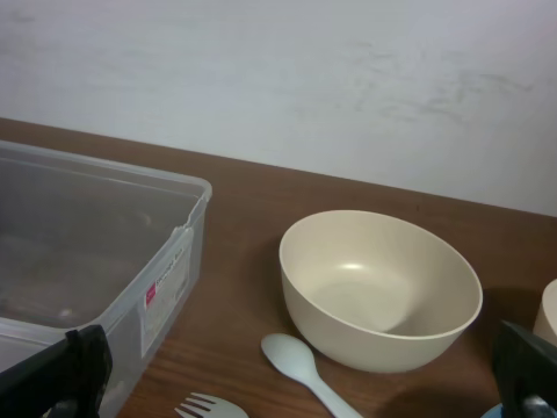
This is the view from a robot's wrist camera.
How big is the sideways gap from the hand to the cream bowl at [383, 294], and which way? Roughly is fine.
Right: 9 centimeters.
How big is the sideways gap from the hand to the container at [92, 262], and which way? Roughly is fine.
Left: 19 centimeters.
In the wrist image, what vertical offset does the spoon at [288, 353] have from the end effector's pointing axis? Roughly is fine.
Down: 15 centimeters.
What's the along-axis gap between the gripper tips and the cream bowl at [383, 294]? Roughly is fine.
24 centimeters.
